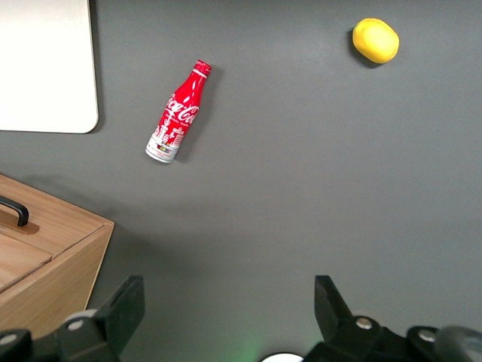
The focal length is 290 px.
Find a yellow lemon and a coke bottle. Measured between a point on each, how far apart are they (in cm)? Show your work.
Yellow lemon: pixel (376, 40), depth ≈ 46.0 cm
Coke bottle: pixel (178, 115), depth ≈ 49.4 cm
Gap across the image ≈ 34.3 cm
Depth gap = 49.4 - 46.0 = 3.4 cm
Distance = √(gap across the image² + depth gap²) = √(34.3² + 3.4²) = 34.5 cm
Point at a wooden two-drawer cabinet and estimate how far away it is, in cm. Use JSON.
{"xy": [45, 256], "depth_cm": 42.3}
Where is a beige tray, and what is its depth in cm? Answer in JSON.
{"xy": [45, 68], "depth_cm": 53.5}
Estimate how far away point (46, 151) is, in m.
0.57
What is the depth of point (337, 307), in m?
0.11
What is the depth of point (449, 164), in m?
0.54
